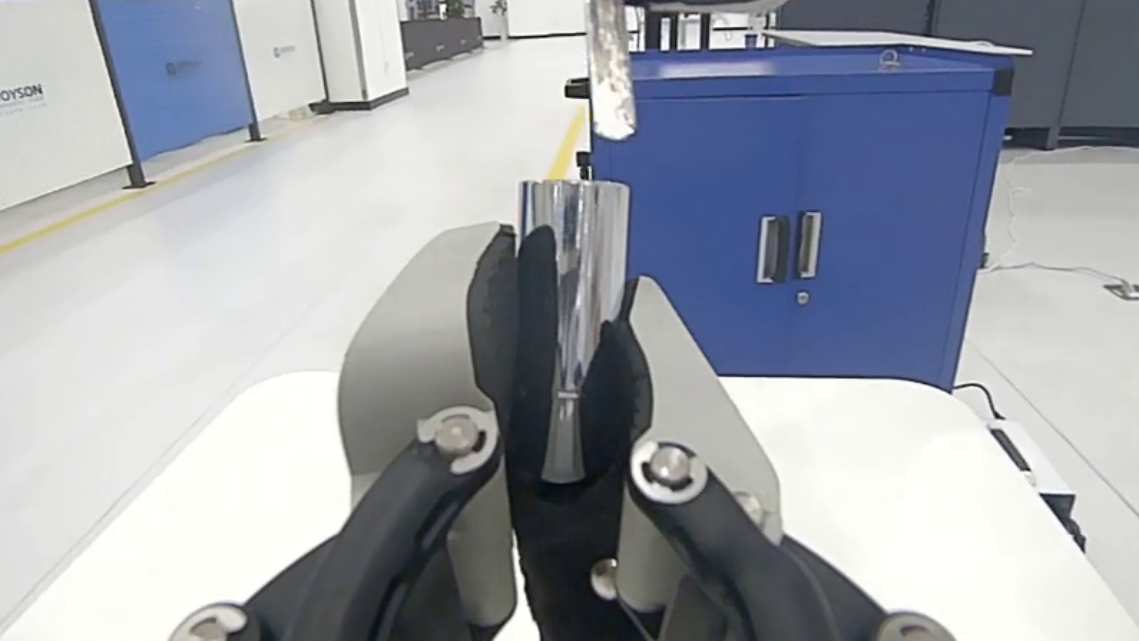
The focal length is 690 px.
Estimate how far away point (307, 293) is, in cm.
239.9
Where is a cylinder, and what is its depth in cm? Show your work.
Pixel: (589, 217)
Endpoints: (575, 181), (575, 481)
Size in pixels = 481 - 181 = 300 px
True size ≈ 4.7 cm
Distance from the camera = focal length * true size / size in pixels = 690 * 4.7 / 300 = 10.8 cm
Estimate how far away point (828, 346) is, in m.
1.153
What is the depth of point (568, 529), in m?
0.110
